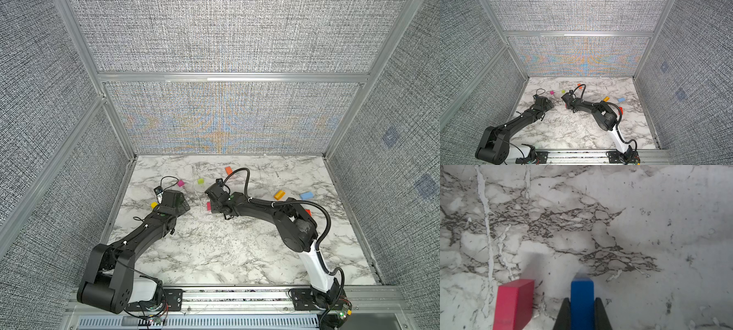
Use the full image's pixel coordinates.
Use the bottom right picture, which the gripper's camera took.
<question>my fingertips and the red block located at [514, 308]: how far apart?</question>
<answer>About 0.045 meters straight-line.</answer>
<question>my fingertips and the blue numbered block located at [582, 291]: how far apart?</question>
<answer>About 0.014 meters straight-line.</answer>
